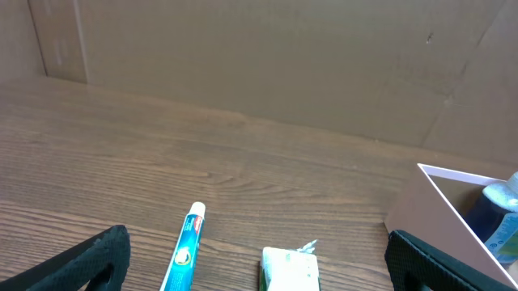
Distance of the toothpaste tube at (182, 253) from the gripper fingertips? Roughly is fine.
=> I'd put it at 19 centimeters.
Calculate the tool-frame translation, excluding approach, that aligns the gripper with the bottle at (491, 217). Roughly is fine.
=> The in-plane displacement from the gripper axis to the bottle at (491, 217) amounts to 27 centimeters to the right and 13 centimeters down.
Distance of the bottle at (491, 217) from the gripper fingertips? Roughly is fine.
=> I'd put it at 34 centimeters.
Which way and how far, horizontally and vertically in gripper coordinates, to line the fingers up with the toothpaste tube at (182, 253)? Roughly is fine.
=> You'd move 8 centimeters to the left and 13 centimeters down.
